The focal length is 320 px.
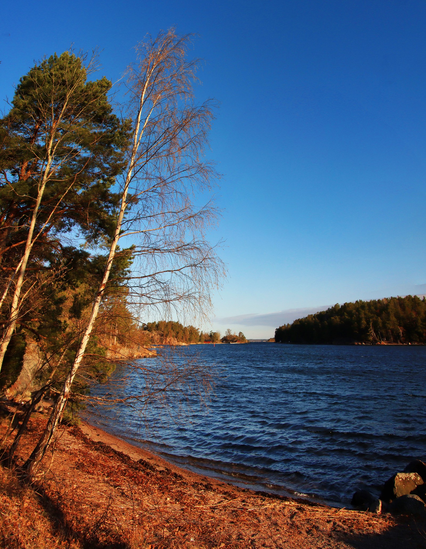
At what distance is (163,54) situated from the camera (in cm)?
568

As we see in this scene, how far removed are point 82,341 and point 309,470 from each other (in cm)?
957

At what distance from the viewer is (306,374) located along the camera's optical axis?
39.6m

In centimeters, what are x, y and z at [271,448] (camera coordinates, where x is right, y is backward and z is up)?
(234, -1284, -695)

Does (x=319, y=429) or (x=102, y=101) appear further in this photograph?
(x=319, y=429)

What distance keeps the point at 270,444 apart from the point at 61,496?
32.6 feet

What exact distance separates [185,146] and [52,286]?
4.36 metres

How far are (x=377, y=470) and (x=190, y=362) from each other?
32.6 ft

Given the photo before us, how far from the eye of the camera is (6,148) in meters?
7.92

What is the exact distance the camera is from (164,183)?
535cm

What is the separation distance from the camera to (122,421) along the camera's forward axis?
16.7 metres

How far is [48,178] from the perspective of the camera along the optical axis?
666cm

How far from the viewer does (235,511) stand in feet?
21.9

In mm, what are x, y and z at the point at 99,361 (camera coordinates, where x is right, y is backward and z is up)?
(-1851, -5258, -1416)

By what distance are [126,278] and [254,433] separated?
505 inches

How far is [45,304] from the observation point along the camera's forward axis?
7.63m

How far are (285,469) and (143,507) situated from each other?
6.56 metres

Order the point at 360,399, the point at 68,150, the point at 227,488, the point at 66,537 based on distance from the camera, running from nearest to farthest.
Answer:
the point at 66,537 < the point at 68,150 < the point at 227,488 < the point at 360,399

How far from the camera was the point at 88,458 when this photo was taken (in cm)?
925

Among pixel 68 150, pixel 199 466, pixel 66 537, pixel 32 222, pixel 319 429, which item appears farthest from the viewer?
pixel 319 429

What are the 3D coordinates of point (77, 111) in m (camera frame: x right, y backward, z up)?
(-3.31, -7.88, 3.99)

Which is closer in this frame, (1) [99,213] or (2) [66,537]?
(2) [66,537]

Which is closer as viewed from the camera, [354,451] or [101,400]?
[101,400]
